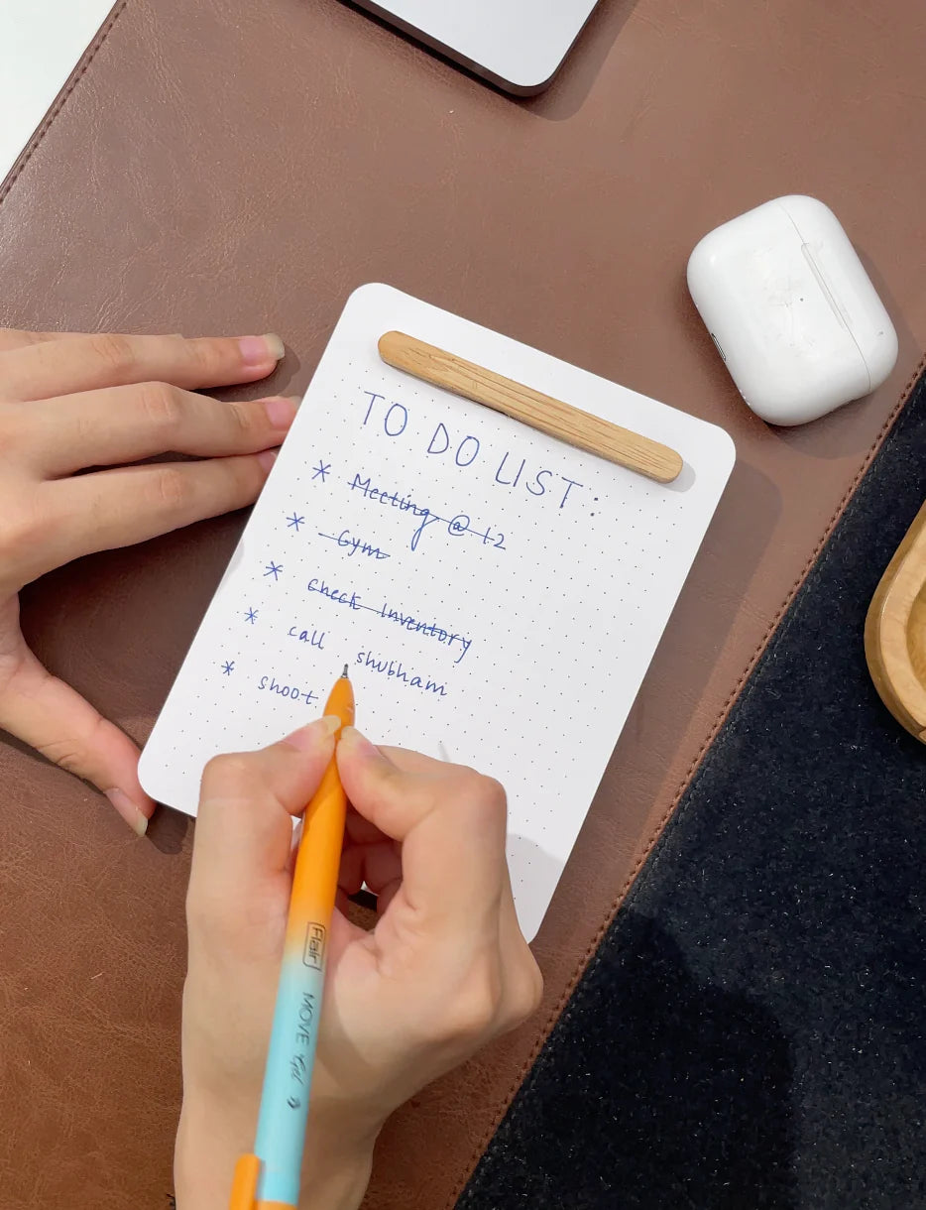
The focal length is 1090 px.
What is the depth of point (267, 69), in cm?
31.2
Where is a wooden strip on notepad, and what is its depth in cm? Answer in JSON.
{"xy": [530, 407], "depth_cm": 30.0}
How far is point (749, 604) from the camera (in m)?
0.311
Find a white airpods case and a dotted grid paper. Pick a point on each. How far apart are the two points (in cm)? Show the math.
White airpods case: pixel (792, 309), depth ≈ 29.3 cm
Dotted grid paper: pixel (450, 581), depth ≈ 29.9 cm
Difference in the image plane ≈ 11.8 cm
Depth difference = 29.9 - 29.3 = 0.6 cm
Distance = sqrt(difference in the image plane^2 + depth difference^2) = sqrt(11.8^2 + 0.6^2) = 11.8 cm
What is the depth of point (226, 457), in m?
0.303
